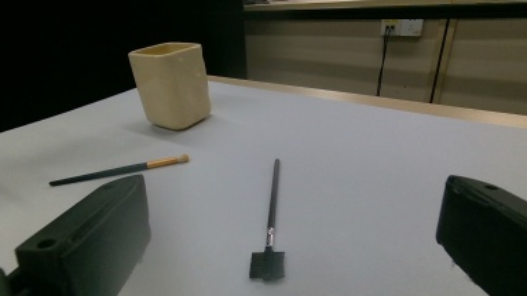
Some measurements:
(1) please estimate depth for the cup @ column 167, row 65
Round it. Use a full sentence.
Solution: Seen from the camera, the cup @ column 167, row 65 lies at a depth of 39 centimetres.
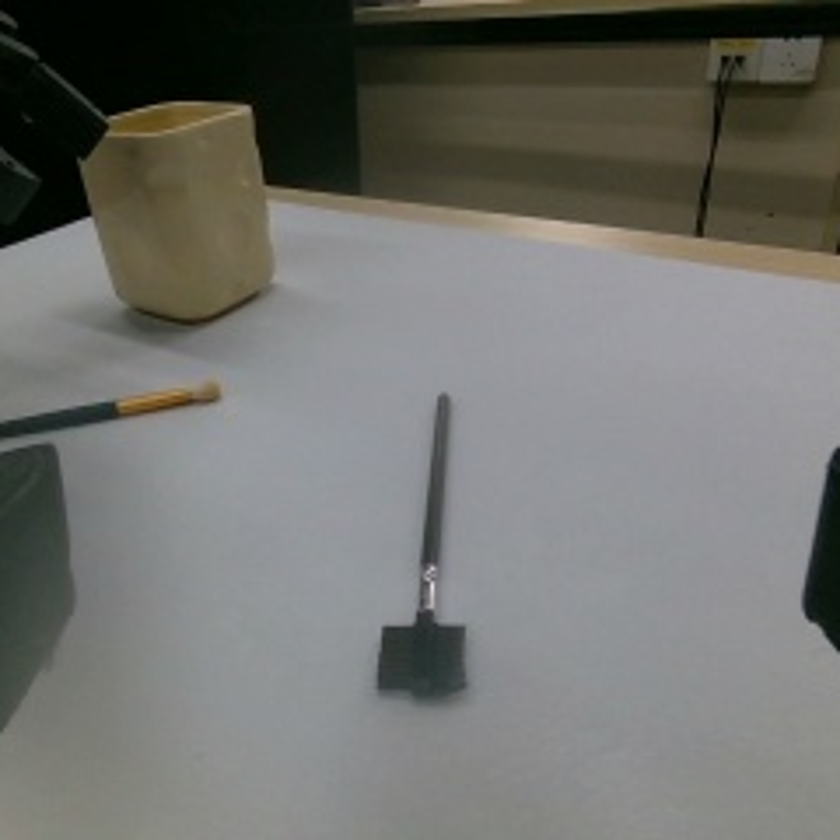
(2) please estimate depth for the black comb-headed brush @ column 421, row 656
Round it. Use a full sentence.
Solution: Seen from the camera, the black comb-headed brush @ column 421, row 656 lies at a depth of 22 centimetres.
